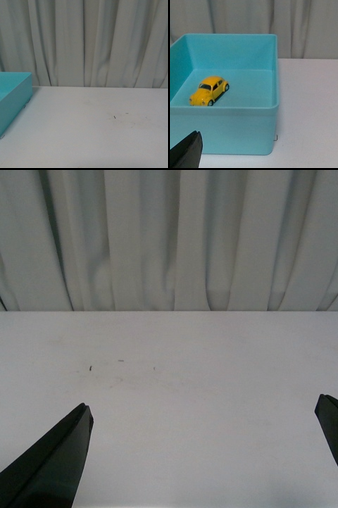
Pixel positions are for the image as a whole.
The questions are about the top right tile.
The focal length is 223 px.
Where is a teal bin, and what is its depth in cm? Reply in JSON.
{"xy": [229, 129], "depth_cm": 32.3}
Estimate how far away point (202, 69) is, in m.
0.63
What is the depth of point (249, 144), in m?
0.34
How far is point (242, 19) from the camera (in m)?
0.61
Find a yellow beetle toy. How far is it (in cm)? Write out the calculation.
Location: (209, 91)
Endpoints: (199, 84), (215, 100)
Apparent size = √((215 - 199)² + (100 - 84)²) = 23 px
True size ≈ 4.6 cm
Depth = focal length × true size / apparent size = 223 × 4.6 / 23 = 44.6 cm
